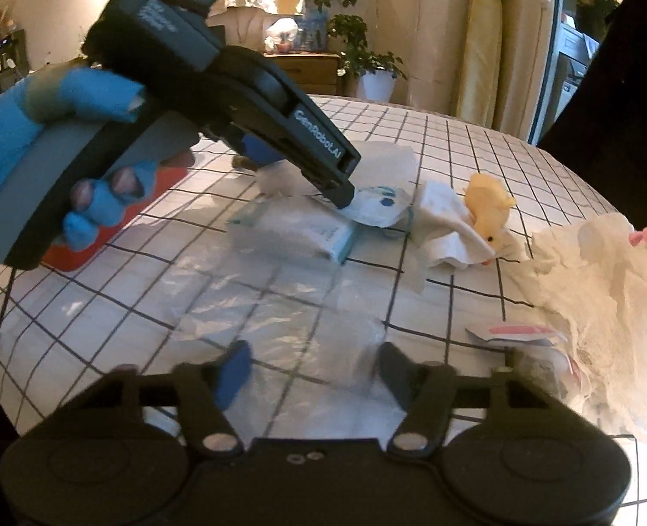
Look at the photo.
the point at (472, 302) depth from viewpoint (millimetres): 182
depth at the point at (73, 110) (millimetres): 89
more remote of the point at (485, 21) and the point at (396, 216): point at (485, 21)
the point at (222, 8) observed depth (millimetres): 1248
